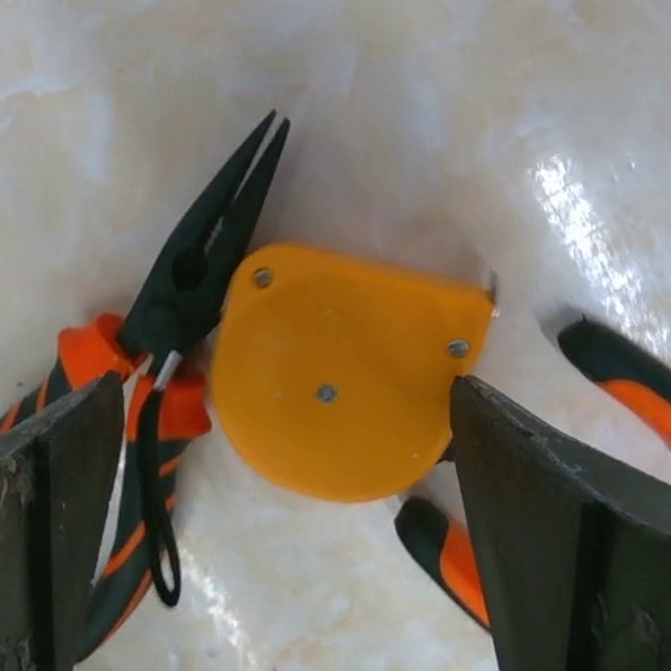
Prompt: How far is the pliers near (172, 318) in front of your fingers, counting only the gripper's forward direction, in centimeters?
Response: 2.3

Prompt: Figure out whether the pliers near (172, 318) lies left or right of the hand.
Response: left

